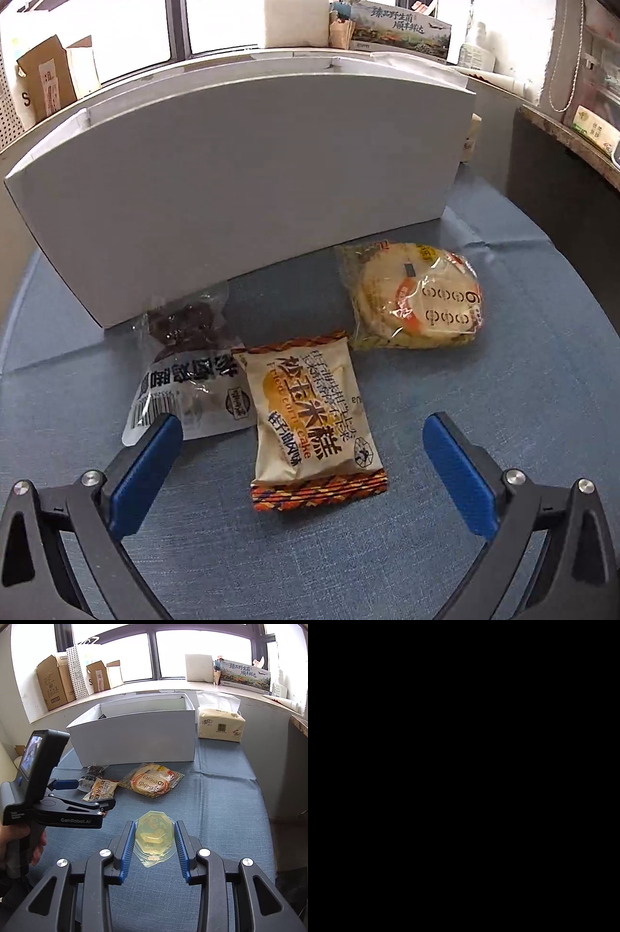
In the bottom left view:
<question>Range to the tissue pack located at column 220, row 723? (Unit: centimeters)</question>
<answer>~35.2 cm</answer>
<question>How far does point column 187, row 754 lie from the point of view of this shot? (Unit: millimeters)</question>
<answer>~314 mm</answer>
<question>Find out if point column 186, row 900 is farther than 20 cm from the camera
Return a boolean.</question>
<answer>false</answer>
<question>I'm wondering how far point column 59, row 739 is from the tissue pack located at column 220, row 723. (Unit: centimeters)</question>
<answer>~37.8 cm</answer>
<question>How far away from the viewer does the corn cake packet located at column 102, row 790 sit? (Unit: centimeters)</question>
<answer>~26.6 cm</answer>
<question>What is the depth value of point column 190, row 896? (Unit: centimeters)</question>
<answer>~13.1 cm</answer>
